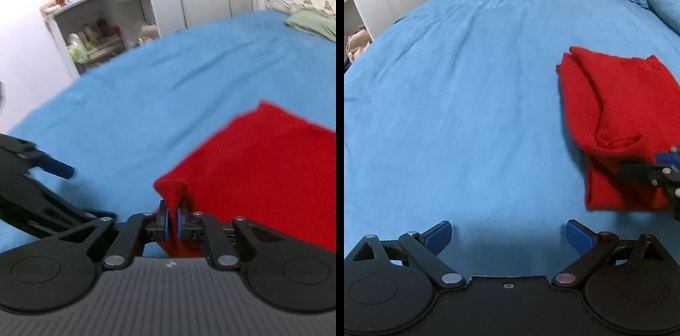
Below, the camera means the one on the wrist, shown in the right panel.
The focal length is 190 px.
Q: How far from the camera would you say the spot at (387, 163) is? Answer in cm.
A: 20.6 centimetres.
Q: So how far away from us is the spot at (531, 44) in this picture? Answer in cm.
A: 30.8 centimetres.
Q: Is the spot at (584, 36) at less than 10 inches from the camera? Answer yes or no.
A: No.
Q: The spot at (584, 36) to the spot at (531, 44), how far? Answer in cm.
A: 14.1 centimetres.
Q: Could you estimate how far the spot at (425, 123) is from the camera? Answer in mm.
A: 228 millimetres.
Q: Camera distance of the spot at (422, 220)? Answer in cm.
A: 17.7 centimetres.
